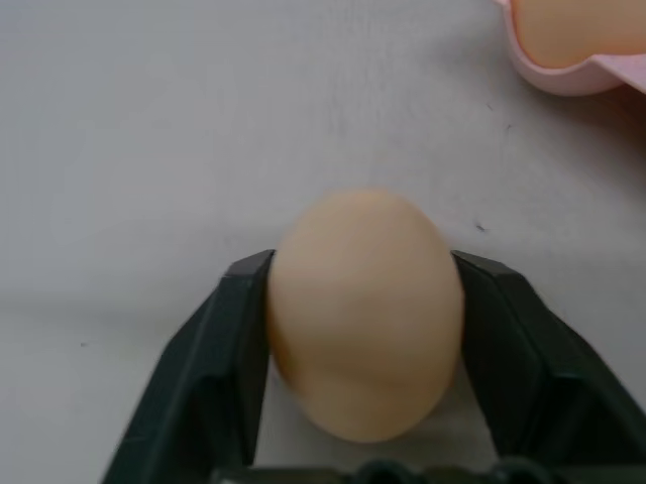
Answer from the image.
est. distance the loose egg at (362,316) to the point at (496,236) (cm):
4.7
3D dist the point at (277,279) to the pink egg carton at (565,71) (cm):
8.5
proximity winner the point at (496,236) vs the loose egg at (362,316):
loose egg at (362,316)
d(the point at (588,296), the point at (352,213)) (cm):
5.8
